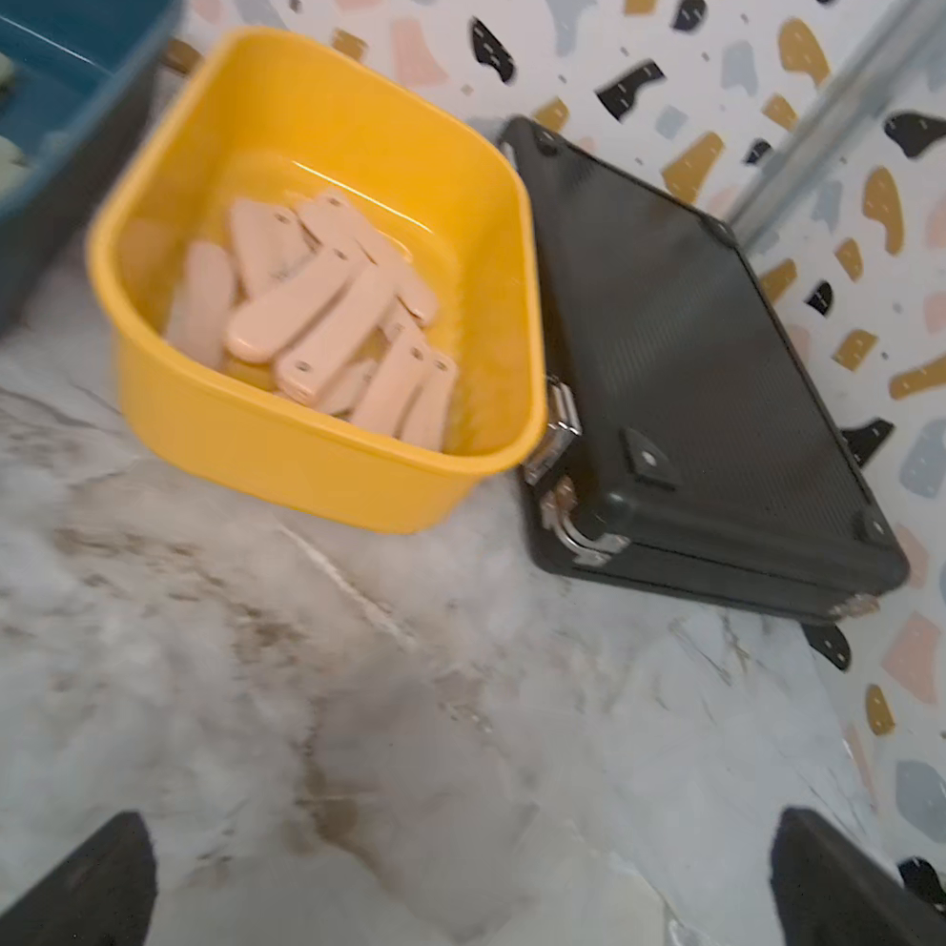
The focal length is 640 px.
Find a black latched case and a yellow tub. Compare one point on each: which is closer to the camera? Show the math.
Black latched case: at (693, 481), depth ≈ 28.3 cm
Yellow tub: at (286, 123), depth ≈ 34.8 cm
Comparison: 28.3 < 34.8
Closer: black latched case
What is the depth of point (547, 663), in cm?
27.1
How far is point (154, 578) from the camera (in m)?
0.215
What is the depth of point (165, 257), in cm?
26.4
